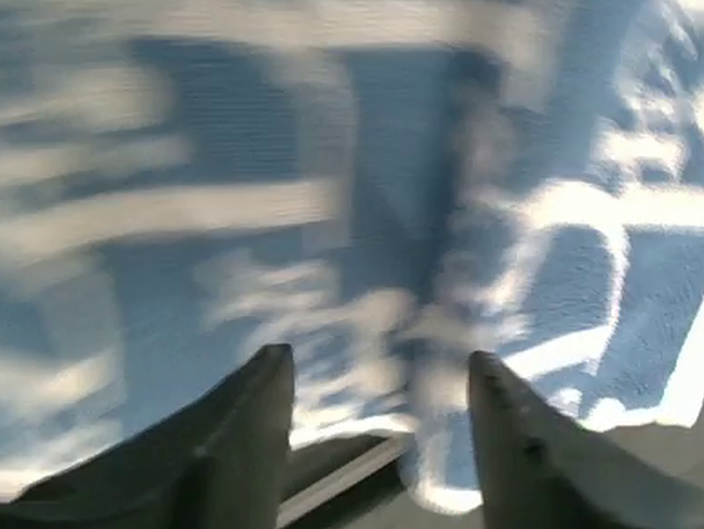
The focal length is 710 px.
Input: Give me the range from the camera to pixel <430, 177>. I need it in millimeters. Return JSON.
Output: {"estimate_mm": 158}
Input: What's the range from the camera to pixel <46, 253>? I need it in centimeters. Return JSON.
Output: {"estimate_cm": 15.0}
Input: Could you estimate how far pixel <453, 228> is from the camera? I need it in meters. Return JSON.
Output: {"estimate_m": 0.165}
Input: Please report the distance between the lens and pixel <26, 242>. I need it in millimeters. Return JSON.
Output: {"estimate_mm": 147}
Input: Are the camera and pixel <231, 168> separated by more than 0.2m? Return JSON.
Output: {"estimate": false}
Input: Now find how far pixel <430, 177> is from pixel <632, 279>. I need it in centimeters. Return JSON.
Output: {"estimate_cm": 6.3}
